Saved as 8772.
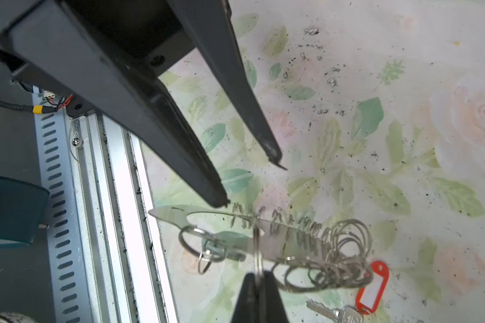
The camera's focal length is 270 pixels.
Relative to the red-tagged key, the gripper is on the left.
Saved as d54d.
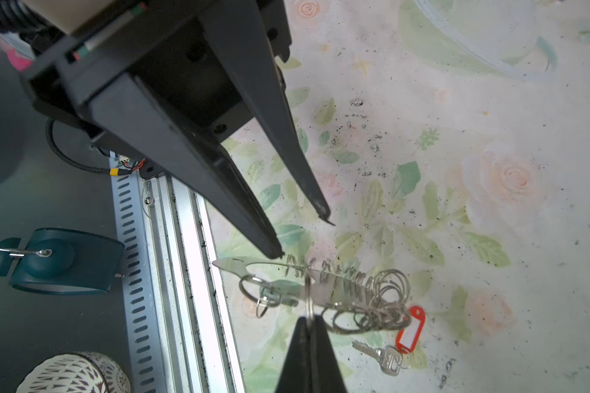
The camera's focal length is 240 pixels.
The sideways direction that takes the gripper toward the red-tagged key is right.
